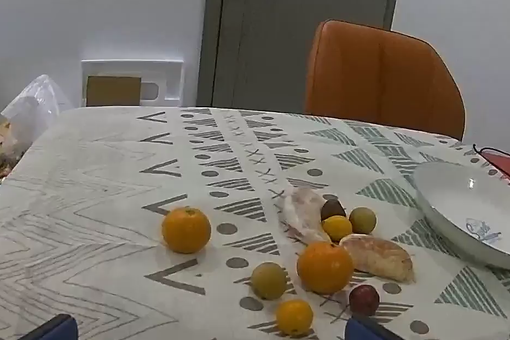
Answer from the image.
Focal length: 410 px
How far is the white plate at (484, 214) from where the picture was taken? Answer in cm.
44 centimetres
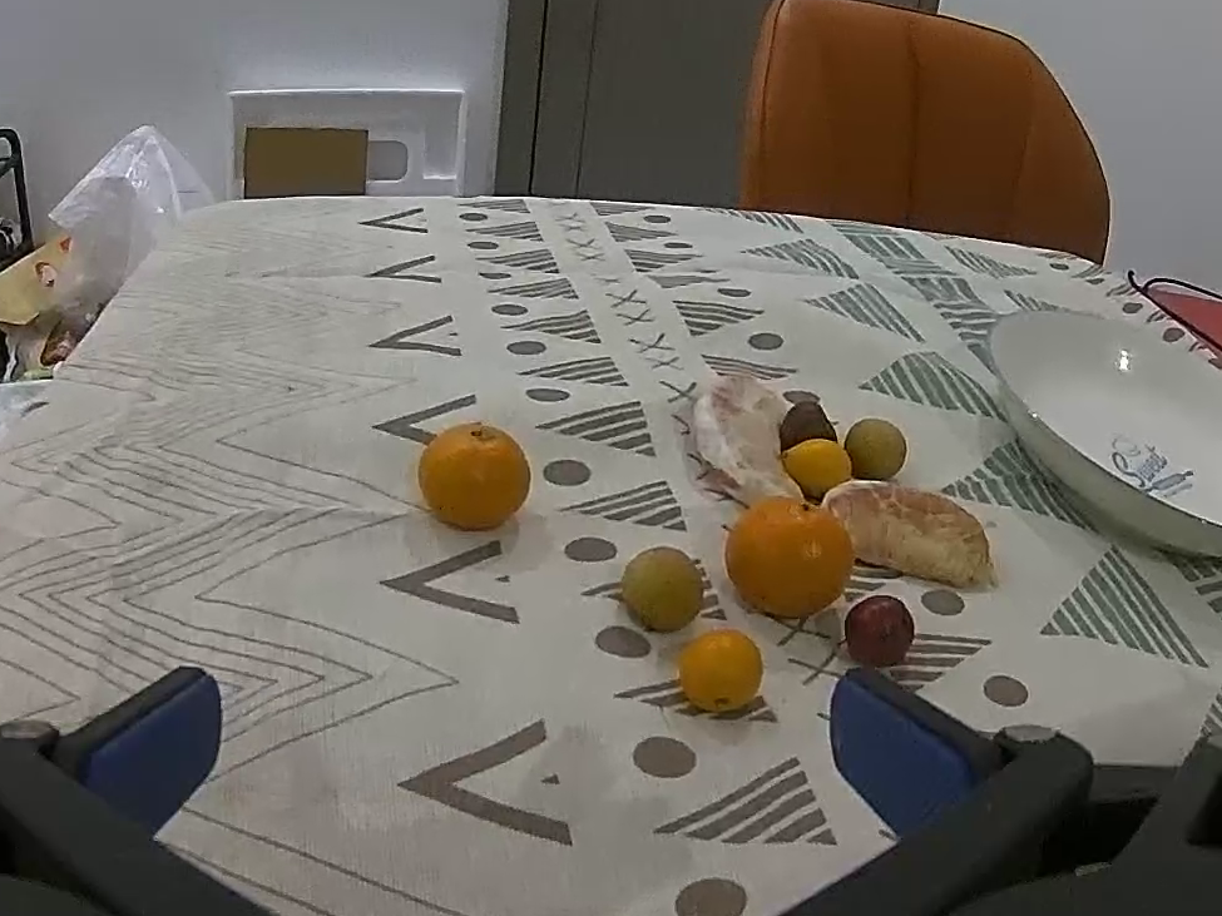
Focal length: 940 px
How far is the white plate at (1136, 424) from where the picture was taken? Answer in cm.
44 centimetres
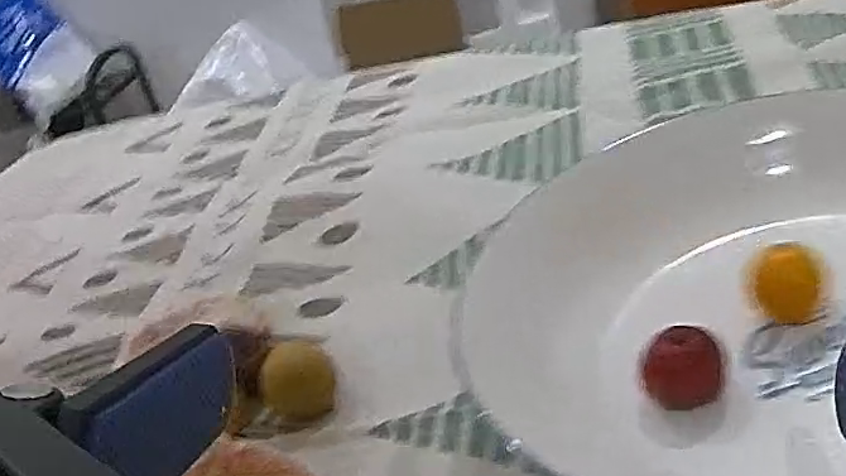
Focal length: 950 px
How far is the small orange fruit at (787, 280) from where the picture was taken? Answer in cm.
28 centimetres
